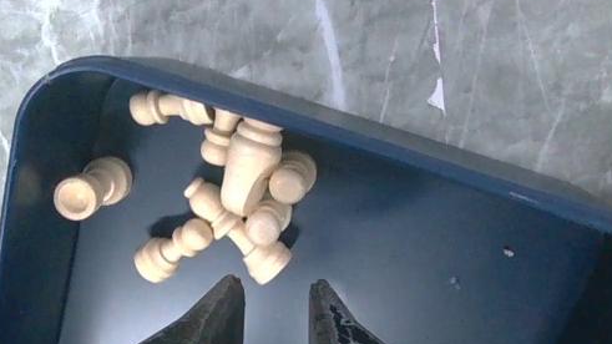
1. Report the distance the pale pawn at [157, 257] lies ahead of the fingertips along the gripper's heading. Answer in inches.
1.1 inches
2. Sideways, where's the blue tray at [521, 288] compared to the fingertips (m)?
0.088 metres right
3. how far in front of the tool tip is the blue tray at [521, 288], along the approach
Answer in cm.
2.5 centimetres
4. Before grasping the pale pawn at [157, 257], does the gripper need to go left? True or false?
true
